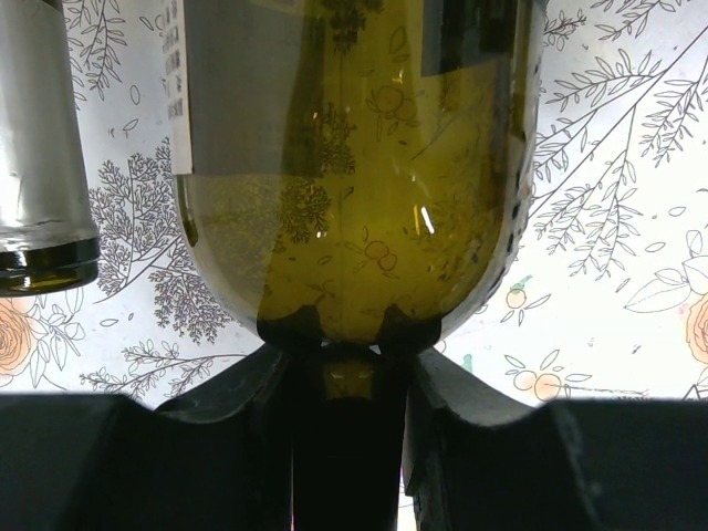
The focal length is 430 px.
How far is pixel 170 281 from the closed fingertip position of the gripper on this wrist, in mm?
90

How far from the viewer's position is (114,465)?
3.7 cm

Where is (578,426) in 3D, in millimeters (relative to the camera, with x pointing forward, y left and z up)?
(34, -18, -13)

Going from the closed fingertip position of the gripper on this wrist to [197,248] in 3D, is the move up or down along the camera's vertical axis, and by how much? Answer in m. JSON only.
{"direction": "up", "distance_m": 0.024}

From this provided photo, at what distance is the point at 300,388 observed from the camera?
0.324 ft

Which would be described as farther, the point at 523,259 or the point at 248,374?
the point at 523,259

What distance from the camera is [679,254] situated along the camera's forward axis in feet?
0.56

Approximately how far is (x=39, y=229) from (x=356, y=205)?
0.263 ft

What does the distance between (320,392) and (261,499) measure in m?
0.02

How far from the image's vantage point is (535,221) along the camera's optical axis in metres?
0.17

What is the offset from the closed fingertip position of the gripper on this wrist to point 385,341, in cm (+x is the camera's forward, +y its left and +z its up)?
(-6.2, -0.8, 0.5)

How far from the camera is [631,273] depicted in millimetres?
173

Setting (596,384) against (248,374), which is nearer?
(248,374)

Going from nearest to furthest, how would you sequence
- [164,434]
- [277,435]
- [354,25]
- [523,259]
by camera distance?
1. [164,434]
2. [354,25]
3. [277,435]
4. [523,259]

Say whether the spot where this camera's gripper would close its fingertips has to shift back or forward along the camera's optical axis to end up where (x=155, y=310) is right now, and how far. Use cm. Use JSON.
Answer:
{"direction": "forward", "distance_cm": 4.3}

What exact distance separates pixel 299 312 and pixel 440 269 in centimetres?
2.8

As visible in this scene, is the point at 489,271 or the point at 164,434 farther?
the point at 489,271

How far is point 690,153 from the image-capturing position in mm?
163

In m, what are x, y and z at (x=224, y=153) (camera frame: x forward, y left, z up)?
(0.076, 0.023, 0.021)

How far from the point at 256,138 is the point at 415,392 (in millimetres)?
63

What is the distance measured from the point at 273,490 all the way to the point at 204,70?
0.267ft

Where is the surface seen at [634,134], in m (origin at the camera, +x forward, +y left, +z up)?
(0.163, -0.107, 0.052)

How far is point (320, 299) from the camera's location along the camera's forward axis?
8.1 centimetres

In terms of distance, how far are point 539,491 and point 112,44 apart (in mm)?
209

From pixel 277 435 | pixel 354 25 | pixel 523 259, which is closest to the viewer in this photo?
pixel 354 25

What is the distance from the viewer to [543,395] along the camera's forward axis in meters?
0.18

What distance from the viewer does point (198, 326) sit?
0.631 feet
